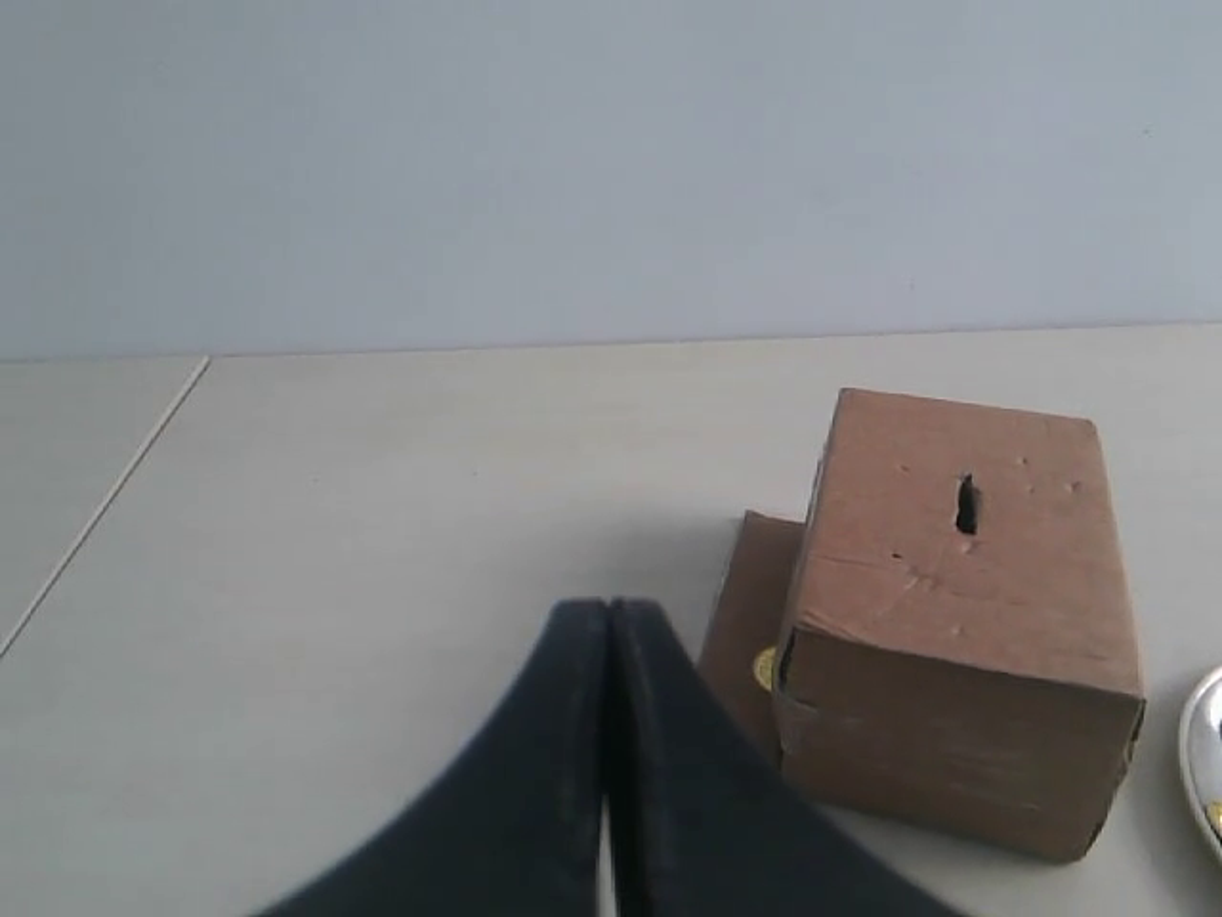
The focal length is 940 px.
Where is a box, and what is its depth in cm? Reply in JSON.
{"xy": [957, 696], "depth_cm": 38.6}
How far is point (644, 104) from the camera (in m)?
0.696
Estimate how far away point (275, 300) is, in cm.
80.8
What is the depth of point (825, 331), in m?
0.814
